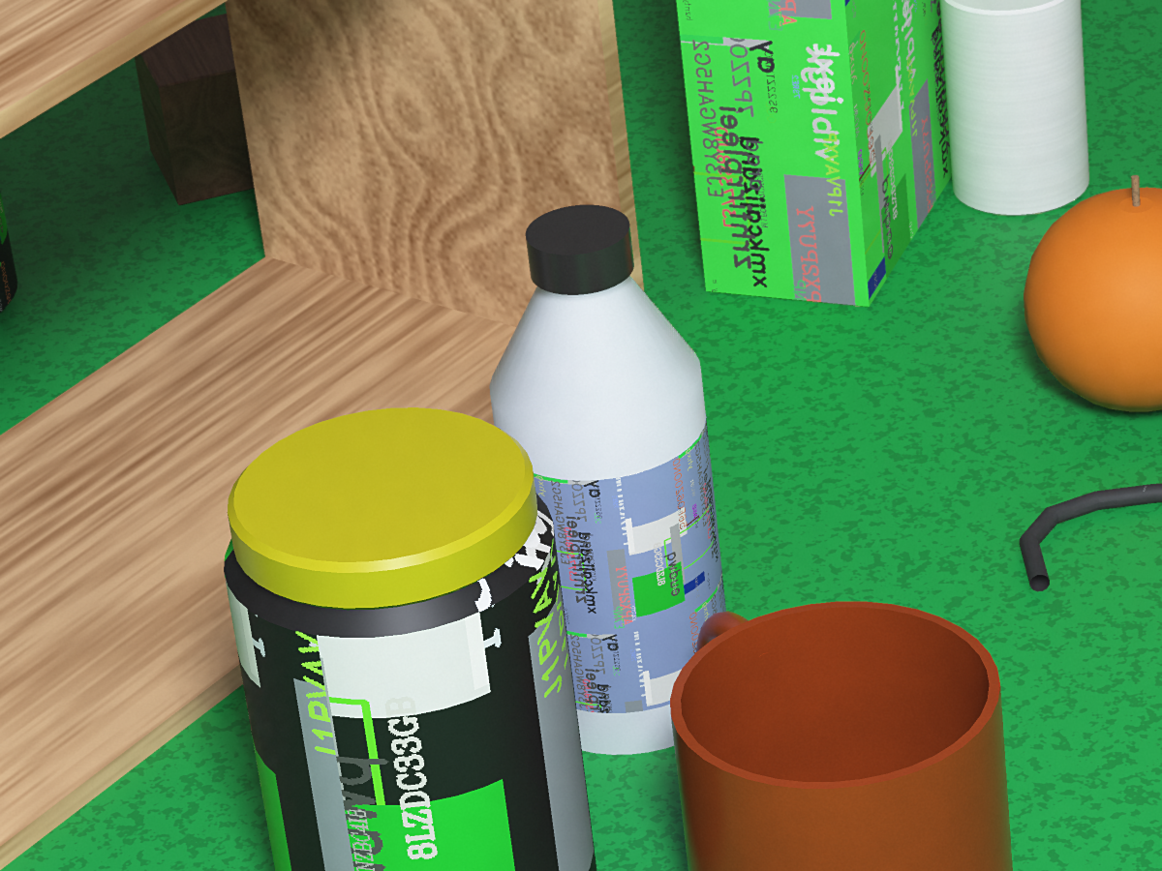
the jar near x=406, y=649 distance from lens = 4 ft.
viewer distance to the spot at pixel x=1125, y=113 = 5 ft.
the mug near x=836, y=727 depth from viewpoint = 4 ft.
viewer distance to the spot at pixel x=35, y=578 = 5 ft.
more remote of the bottle near x=614, y=472 and the spot at pixel x=483, y=355 = The spot at pixel x=483, y=355.
camera-to-spot at pixel x=1052, y=259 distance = 5 ft.
distance camera to the spot at pixel x=424, y=705 = 4 ft.
